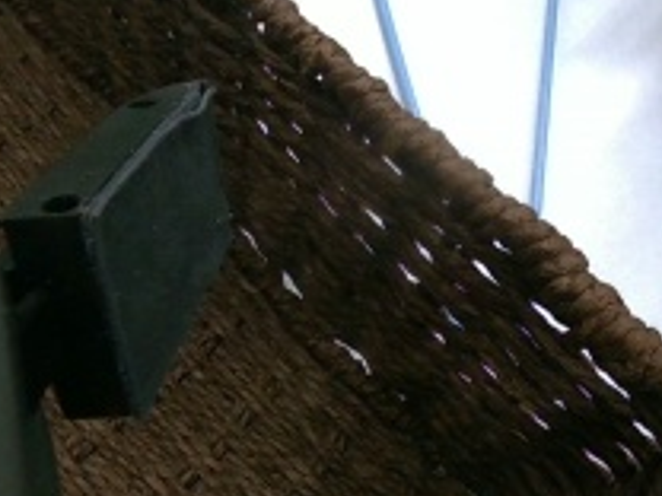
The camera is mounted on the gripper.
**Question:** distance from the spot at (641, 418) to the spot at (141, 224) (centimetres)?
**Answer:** 9.6

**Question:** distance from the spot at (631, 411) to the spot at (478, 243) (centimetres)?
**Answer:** 4.3

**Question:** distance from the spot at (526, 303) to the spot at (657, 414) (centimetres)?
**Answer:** 3.1

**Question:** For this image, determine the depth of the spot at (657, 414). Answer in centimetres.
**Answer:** 12.0

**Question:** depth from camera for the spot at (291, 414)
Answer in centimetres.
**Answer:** 21.9

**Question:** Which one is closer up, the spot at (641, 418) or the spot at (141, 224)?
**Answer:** spot at (141, 224)

